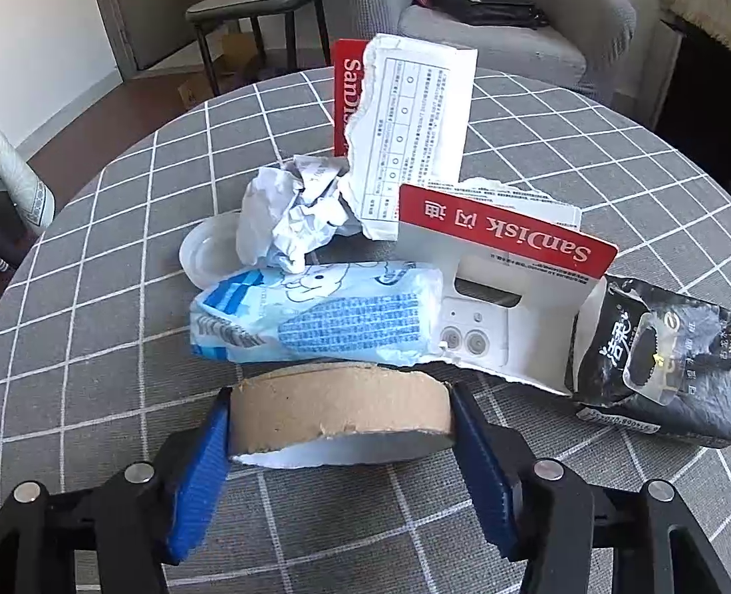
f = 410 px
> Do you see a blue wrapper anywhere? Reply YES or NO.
YES.
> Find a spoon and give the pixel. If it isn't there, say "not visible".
not visible
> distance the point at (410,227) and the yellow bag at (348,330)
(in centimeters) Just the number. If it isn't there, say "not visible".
not visible
